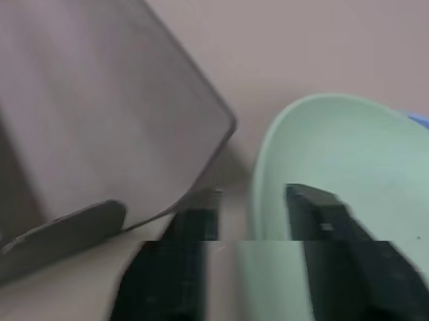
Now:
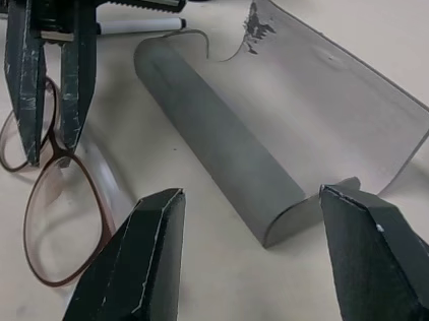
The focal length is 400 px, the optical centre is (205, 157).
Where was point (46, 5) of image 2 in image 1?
out of view
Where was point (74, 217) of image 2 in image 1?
out of view
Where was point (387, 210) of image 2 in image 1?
on the gripper
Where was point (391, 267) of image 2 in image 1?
on the gripper
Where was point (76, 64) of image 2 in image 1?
out of view
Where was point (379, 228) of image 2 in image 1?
on the gripper
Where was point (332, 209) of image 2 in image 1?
on the gripper
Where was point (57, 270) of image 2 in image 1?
out of view
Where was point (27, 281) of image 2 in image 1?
out of view
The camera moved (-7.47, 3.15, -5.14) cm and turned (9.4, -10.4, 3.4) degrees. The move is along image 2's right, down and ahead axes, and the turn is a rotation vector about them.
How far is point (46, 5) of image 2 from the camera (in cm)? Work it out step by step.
Same point in image 1: out of view, so can't triangulate
Depth ≈ 17.5 cm
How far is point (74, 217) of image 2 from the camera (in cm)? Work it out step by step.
Same point in image 1: out of view, so can't triangulate
Depth ≈ 17.8 cm
